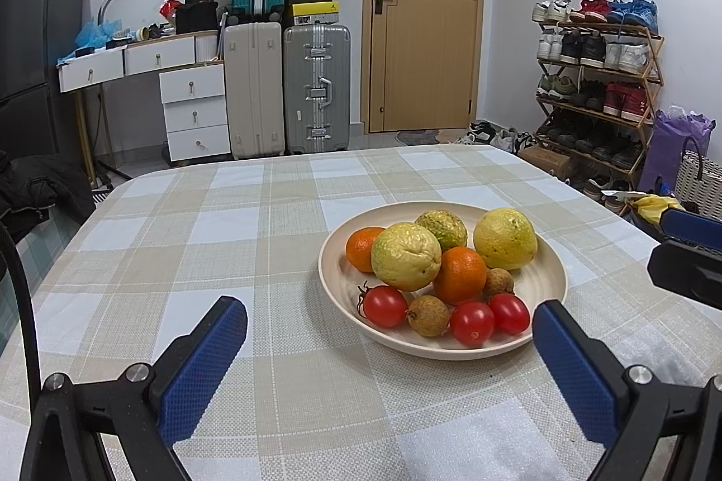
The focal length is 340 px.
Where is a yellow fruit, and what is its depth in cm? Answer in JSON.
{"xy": [504, 239], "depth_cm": 32.3}
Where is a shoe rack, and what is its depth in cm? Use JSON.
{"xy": [626, 32], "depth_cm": 139.7}
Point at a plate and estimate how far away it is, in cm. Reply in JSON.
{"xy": [542, 279], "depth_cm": 32.0}
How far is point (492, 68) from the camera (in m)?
2.864
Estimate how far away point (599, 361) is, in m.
0.070
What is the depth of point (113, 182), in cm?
182.2
